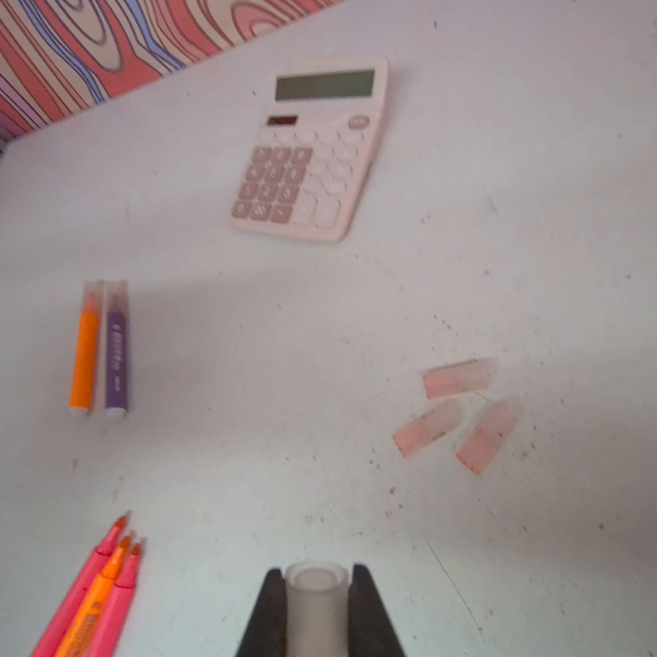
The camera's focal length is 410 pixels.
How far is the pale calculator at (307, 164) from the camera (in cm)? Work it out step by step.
Real size ≈ 14.9 cm
Edge pixels: (283, 235), (344, 57)
Apparent size = sqrt((344 - 283)^2 + (235 - 57)^2) = 188 px
Distance from the camera = focal length * real size / apparent size = 410 * 14.9 / 188 = 32.5 cm
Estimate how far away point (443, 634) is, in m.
0.209
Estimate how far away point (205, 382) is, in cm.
32.6
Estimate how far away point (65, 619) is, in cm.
28.2
